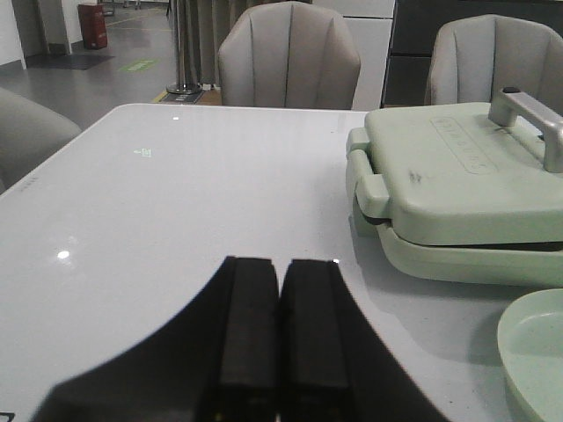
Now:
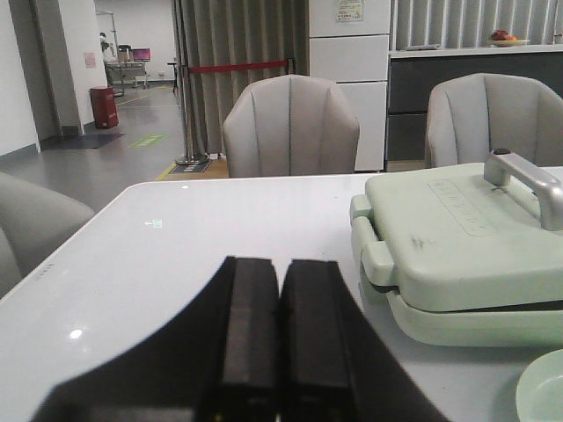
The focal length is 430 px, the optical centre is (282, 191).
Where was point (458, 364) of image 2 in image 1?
[442, 297]
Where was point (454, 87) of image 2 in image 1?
[463, 27]
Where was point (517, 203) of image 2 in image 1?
[521, 144]
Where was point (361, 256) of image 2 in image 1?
[355, 188]
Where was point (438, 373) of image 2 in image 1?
[422, 304]
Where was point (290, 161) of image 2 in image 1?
[286, 95]
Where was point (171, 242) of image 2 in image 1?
[161, 165]
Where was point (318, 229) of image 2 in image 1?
[311, 162]
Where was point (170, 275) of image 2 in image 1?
[158, 197]
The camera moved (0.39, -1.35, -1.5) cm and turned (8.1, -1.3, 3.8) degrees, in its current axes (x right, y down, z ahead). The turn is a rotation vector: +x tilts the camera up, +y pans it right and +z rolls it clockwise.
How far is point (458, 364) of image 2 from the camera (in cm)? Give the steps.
Same point in image 1: (442, 297)
Lens distortion: small
With the camera's turn undone = (442, 297) rotated by (-8.1, 1.3, -3.8) degrees = (470, 354)
Parallax in x = 470 - 458 = 12 px
Pixels from centre = 470 - 282 = 188 px
Depth = (focal length * move right - pixels from centre * move ahead) / parallax = (430 * 0.39 - 188 * (-1.5)) / 12 = (167.7 - (-282)) / 12 = 449.7 / 12 = 37.5 cm
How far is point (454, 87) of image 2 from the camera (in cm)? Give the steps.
Same point in image 1: (463, 27)
Lens distortion: small
With the camera's turn undone = (463, 27) rotated by (-8.1, 1.3, -3.8) degrees = (457, 81)
Parallax in y = 81 - 87 = -6 px, too small to triangulate
Depth ≈ 133.4 cm
